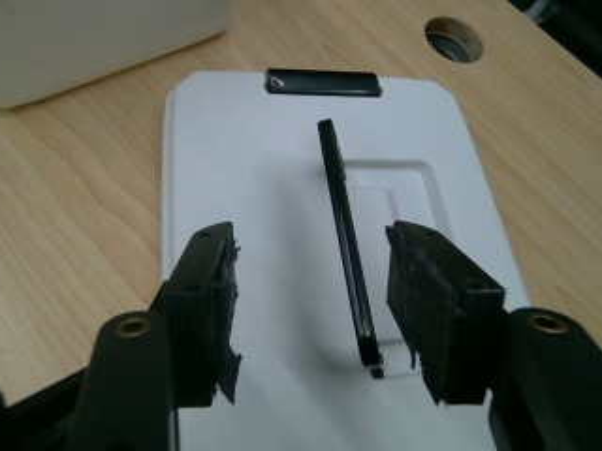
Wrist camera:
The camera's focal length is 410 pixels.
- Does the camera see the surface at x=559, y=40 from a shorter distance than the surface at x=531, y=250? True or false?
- False
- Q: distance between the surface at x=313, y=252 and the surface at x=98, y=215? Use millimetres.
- 113 mm
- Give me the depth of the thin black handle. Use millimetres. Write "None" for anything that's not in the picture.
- 193 mm
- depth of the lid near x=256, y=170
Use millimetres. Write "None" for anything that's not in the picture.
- 208 mm
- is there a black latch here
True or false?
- True
